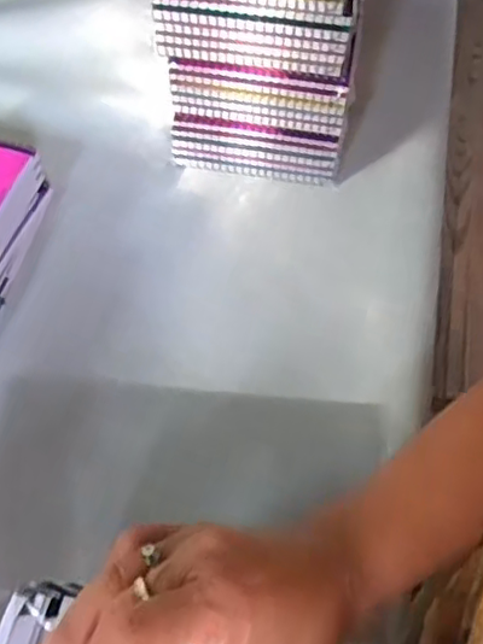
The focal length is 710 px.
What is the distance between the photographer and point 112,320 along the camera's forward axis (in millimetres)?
517

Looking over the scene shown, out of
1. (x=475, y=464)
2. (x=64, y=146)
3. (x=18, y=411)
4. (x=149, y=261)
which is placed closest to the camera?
(x=475, y=464)

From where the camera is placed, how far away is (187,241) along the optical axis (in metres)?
0.545

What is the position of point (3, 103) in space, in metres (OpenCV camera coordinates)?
(-0.208, -0.192, 0.609)

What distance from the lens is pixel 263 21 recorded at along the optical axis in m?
0.437

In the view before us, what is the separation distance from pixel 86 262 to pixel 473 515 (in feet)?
1.078

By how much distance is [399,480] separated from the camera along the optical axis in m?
0.354

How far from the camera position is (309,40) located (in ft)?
1.462

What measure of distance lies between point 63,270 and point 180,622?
0.313 metres

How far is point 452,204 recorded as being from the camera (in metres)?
1.282

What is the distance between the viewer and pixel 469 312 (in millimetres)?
1193

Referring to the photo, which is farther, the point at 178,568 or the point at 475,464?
the point at 475,464

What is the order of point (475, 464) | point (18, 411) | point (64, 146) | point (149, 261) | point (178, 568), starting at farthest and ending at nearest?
point (64, 146), point (149, 261), point (18, 411), point (475, 464), point (178, 568)

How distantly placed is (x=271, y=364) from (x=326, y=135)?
0.174 m

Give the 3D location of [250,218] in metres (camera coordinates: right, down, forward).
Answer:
(0.007, -0.083, 0.557)

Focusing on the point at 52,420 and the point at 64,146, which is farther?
the point at 64,146

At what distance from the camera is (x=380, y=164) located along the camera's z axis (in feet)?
1.890

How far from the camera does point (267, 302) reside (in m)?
0.533

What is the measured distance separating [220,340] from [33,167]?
0.614ft

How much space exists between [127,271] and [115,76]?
19.9 cm

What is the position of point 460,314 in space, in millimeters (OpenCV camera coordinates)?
(369, -16, 1194)

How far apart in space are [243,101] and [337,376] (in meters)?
0.210
